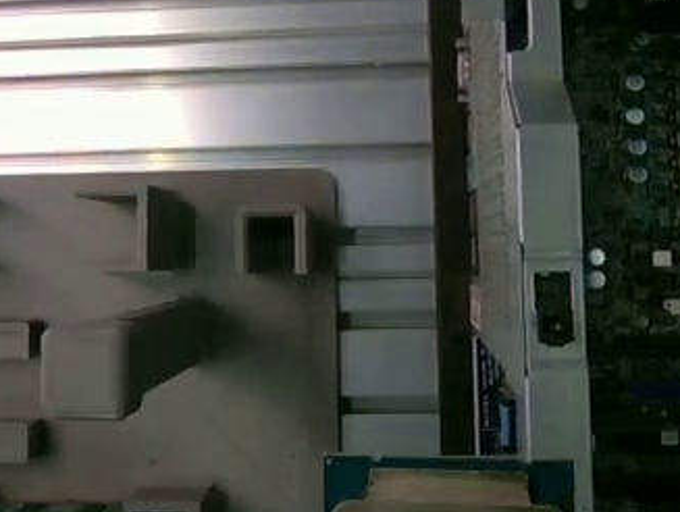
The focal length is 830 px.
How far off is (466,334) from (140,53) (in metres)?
0.207

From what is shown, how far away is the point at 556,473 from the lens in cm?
16.1

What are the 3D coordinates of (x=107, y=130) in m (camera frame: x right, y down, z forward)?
(-0.115, -0.062, 0.402)

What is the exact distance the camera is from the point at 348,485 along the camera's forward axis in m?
0.171

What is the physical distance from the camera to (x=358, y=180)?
39.2cm

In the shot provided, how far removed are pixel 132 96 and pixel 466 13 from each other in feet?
0.703

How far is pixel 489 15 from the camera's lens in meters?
0.238

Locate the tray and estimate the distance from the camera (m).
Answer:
[113, 375], 0.253 m

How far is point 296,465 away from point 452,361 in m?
0.088

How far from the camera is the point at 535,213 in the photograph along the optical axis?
0.726 feet

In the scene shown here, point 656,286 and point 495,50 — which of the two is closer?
point 495,50

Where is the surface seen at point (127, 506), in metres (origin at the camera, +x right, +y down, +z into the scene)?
(-0.095, 0.112, 0.378)

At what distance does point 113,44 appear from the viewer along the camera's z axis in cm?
40.1

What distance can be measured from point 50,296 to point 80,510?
0.100 meters

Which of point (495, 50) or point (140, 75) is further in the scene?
point (140, 75)

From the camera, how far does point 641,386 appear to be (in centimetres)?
36.2

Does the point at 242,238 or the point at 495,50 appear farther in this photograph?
the point at 242,238

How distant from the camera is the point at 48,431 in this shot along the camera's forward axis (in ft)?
1.306
